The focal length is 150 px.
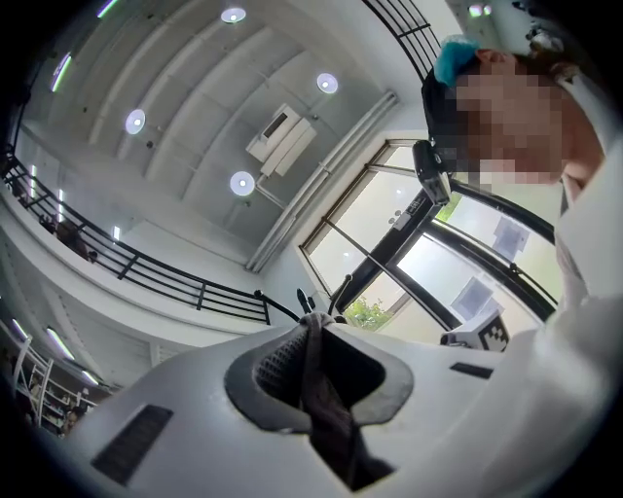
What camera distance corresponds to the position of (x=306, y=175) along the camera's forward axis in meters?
3.58

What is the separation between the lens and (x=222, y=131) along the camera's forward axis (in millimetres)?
2789

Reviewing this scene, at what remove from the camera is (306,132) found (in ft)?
9.42

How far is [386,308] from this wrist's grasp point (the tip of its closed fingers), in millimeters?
2024

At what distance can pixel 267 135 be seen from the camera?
7.579 feet

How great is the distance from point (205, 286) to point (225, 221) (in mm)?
2312

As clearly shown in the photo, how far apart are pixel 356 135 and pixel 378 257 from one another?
3073mm

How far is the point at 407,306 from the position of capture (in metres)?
1.56

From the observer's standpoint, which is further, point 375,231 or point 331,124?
point 331,124

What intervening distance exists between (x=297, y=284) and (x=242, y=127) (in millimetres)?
4074

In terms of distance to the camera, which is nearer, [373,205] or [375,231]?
[375,231]

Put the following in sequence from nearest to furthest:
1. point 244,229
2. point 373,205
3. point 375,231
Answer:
1. point 375,231
2. point 373,205
3. point 244,229

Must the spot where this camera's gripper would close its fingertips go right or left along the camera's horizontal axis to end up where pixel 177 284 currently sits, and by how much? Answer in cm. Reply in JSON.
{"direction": "left", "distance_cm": 217.2}

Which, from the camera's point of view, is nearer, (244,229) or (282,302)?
(282,302)

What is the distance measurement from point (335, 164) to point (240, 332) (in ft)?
12.29

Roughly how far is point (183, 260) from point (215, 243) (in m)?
1.15

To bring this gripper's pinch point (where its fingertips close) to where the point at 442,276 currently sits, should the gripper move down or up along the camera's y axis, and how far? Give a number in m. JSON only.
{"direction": "down", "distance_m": 0.264}

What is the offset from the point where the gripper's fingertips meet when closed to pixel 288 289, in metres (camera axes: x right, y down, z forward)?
(-0.479, 0.724, 2.662)

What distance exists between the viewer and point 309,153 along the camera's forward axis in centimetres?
334.8

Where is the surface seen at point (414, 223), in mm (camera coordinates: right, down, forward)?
(1411, -367, 1799)

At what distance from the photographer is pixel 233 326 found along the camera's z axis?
5.776ft

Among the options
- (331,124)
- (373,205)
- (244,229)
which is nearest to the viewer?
(373,205)

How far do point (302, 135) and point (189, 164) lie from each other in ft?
9.89

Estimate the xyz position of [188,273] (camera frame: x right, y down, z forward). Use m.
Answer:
(-2.166, 0.426, 2.092)

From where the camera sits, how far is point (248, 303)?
2.64 meters

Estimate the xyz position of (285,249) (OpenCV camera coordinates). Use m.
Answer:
(-0.665, 0.002, 3.544)

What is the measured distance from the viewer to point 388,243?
6.527 feet
